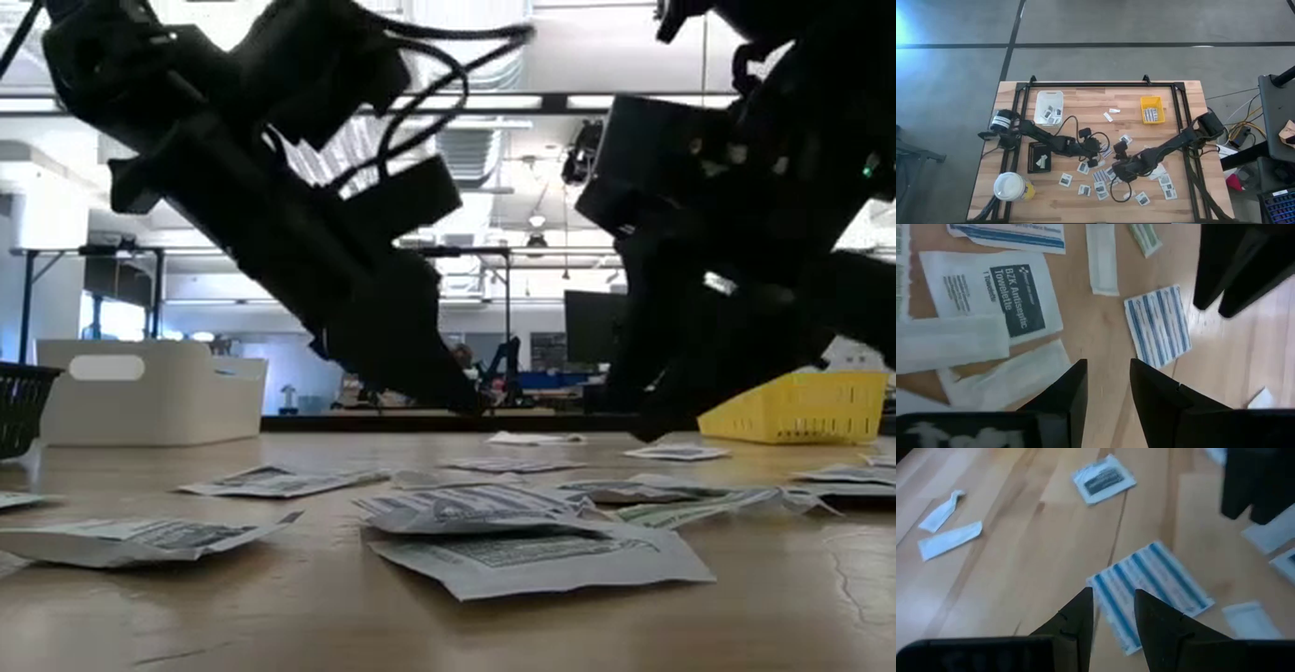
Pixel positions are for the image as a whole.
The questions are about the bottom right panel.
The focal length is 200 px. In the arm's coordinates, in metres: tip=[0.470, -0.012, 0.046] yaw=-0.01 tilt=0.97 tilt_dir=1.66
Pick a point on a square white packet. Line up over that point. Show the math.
Square white packet: at (1103, 478)
Spot straight below the gripper: (1119, 615)
Offset right in the picture ≈ -0.006 m
Offset up in the picture ≈ 0.135 m
Picture right, in the arm's axes = (cos(yaw), sin(yaw)) = (cos(-0.01), sin(-0.01)) = (1.000, -0.010)
Picture up, in the arm's axes = (-sin(yaw), cos(yaw)) = (0.010, 1.000)
Move = offset right × picture right + offset up × picture up = -0.006 × (1.000, -0.010) + 0.135 × (0.010, 1.000) = (-0.005, 0.135) m
New position = tip + move = (0.470, -0.012) + (-0.005, 0.135) = (0.465, 0.123) m
Distance to move = √((-0.005)² + 0.135²) = 0.135 m
Lined up already (within 0.02 m)? 0.135 ≥ 0.02, so no
